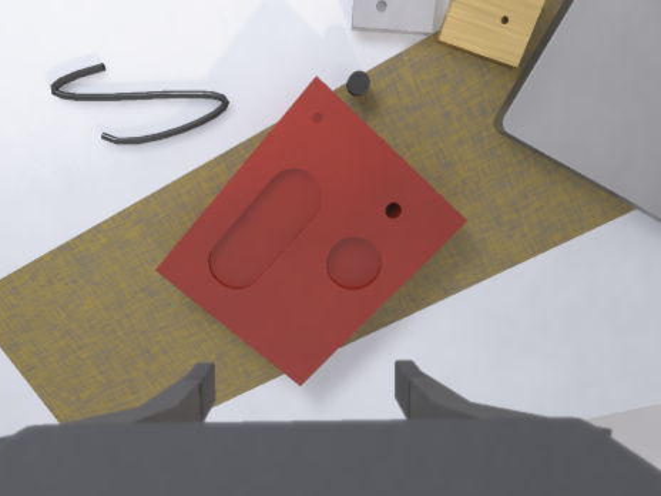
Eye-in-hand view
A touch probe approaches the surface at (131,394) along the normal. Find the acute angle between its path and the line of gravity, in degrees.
0°

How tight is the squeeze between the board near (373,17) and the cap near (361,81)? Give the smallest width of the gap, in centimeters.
3.2 centimeters

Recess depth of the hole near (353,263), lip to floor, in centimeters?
0.7 centimeters

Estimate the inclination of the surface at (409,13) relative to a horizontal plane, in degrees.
0°

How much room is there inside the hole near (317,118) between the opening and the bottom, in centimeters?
0.3 centimeters

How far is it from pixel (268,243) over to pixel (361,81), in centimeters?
14.8 centimeters

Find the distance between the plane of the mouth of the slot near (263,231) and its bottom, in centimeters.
0.5 centimeters

